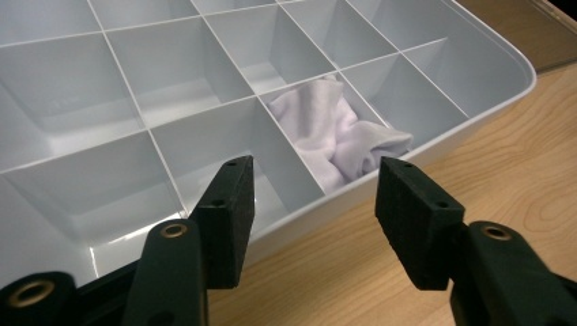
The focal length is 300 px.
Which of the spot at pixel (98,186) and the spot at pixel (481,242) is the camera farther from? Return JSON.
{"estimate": "spot at pixel (98,186)"}
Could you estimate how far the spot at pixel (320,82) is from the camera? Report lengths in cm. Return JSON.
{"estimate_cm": 25.2}
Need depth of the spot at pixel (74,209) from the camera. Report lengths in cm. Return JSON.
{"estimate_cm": 20.1}
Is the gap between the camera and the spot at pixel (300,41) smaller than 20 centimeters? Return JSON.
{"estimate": false}
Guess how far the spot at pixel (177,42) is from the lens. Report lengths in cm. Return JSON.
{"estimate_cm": 25.9}
